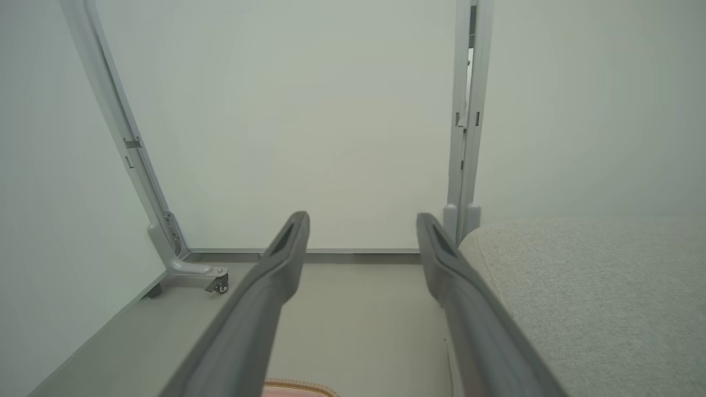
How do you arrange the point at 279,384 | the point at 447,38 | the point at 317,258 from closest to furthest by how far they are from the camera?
the point at 279,384
the point at 447,38
the point at 317,258

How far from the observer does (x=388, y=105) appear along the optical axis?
71.3 centimetres

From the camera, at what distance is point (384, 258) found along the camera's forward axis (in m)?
0.98

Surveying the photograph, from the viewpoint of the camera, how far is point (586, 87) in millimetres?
627

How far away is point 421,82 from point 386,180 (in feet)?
0.91

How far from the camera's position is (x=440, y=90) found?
68.1cm

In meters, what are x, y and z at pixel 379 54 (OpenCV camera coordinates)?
(0.068, -0.354, 0.665)

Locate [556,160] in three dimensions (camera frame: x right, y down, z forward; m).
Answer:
(0.544, -0.098, 0.704)

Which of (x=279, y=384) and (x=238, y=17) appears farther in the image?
(x=238, y=17)

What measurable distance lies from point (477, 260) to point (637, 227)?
0.813 ft

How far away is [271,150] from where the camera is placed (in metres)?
0.81

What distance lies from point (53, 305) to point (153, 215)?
33.0cm

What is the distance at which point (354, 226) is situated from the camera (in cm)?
87.7

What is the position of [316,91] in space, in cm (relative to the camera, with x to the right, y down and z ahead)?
(-9.5, -28.3, 72.1)

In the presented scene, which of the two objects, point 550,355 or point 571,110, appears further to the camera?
point 571,110

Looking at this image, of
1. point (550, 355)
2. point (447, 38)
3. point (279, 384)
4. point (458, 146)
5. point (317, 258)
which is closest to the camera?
point (550, 355)

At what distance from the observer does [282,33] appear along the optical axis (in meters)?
0.67

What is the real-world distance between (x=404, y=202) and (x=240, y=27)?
0.65 metres

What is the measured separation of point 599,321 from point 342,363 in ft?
1.72

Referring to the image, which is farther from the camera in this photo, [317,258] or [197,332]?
[317,258]

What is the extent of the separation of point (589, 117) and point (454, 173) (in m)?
0.35

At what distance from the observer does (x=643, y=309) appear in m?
0.27

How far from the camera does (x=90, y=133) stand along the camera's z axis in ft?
2.16
